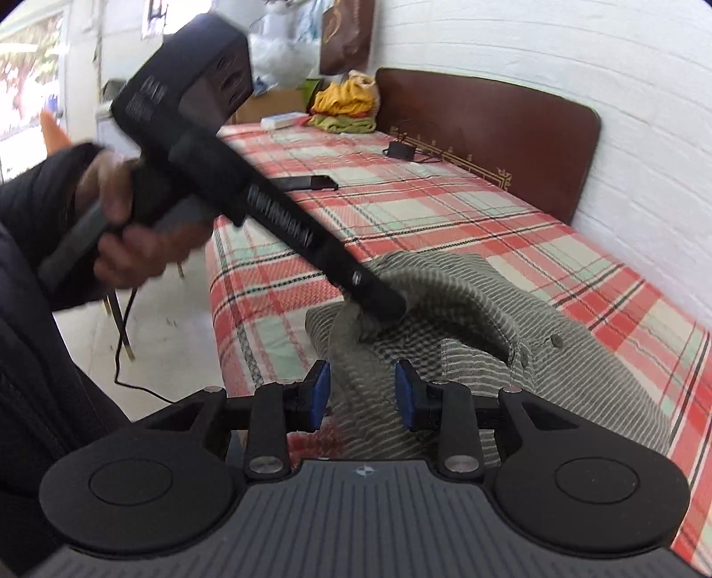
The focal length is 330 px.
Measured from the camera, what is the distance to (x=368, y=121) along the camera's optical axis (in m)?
1.04

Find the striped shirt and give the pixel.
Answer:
(490, 303)

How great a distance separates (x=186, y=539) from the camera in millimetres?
35

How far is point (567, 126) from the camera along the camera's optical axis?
511 mm

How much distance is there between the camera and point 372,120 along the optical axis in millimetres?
1041

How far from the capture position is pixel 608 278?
1.340ft

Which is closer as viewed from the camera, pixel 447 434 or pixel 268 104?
pixel 447 434

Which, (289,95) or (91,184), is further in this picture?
(289,95)

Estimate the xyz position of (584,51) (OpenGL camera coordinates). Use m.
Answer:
(0.426, 0.463, -0.419)

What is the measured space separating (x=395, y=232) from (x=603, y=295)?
0.30 m

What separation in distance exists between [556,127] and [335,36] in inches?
36.20

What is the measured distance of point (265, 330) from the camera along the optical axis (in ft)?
0.89

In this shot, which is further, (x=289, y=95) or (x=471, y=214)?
(x=289, y=95)

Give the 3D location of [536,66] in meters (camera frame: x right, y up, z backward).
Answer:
(0.365, 0.478, -0.532)

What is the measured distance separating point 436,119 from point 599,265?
0.62 meters

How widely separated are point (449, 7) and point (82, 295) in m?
1.03

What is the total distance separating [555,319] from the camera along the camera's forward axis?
0.763 ft

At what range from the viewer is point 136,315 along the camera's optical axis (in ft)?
3.73
